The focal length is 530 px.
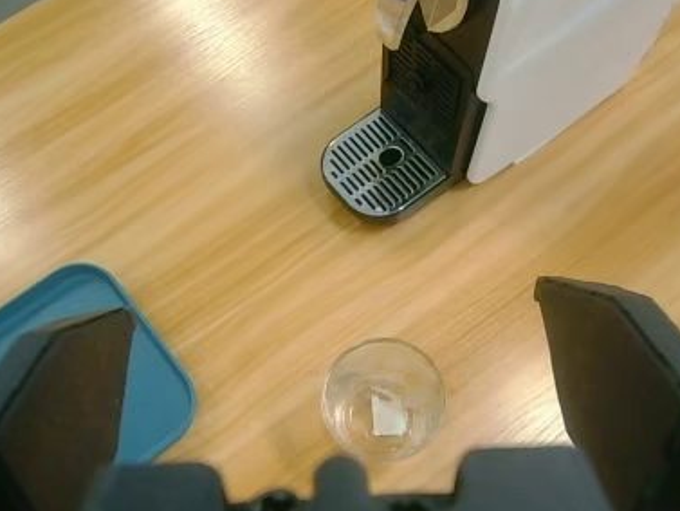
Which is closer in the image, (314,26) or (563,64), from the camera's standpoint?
(563,64)

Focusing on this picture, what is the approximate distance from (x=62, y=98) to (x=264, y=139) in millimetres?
190

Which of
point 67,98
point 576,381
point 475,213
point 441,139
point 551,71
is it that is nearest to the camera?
point 576,381

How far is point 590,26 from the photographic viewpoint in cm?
35.5

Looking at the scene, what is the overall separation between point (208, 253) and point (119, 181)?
0.105 meters

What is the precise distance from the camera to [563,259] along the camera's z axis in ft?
1.379

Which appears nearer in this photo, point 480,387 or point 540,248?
point 480,387

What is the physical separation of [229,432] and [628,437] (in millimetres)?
326

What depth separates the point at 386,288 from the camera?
415 mm

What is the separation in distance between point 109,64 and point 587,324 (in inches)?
20.69

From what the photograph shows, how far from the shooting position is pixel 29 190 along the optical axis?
0.466m

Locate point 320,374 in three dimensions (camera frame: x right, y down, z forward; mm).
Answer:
(-15, 88, 387)

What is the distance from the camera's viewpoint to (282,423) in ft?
1.218

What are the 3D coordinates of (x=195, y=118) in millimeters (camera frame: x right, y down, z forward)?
(-126, -117, 492)

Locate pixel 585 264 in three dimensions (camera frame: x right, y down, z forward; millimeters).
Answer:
(188, 8, 417)

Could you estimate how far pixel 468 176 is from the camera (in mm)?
434

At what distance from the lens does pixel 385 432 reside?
36.5 centimetres

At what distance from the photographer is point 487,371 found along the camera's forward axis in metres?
0.383

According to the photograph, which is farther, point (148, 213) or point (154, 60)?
point (154, 60)

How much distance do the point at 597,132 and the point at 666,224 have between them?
96 mm

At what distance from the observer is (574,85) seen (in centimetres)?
41.5

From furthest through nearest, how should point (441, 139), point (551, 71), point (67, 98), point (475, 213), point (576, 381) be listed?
point (67, 98) → point (475, 213) → point (441, 139) → point (551, 71) → point (576, 381)

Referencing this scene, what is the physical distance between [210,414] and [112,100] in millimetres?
301
